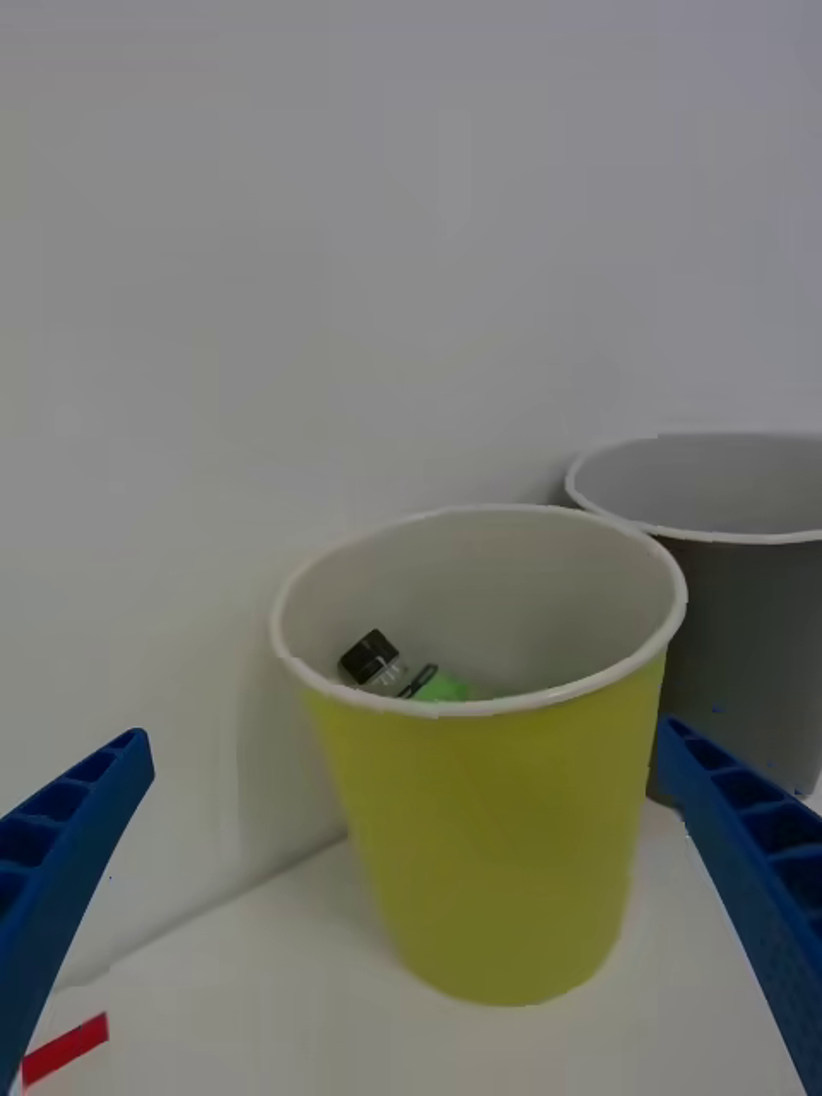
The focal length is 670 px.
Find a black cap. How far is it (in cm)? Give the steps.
Position in the image: (372, 653)
Endpoints: (348, 673), (387, 641)
Size in the image = √((387 - 348)² + (673 - 641)²) = 50 px
Actual size ≈ 3.4 cm
Distance from the camera = focal length × actual size / size in the image = 670 × 3.4 / 50 = 45.6 cm
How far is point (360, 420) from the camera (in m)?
0.404
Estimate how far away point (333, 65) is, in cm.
34.5
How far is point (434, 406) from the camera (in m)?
0.426
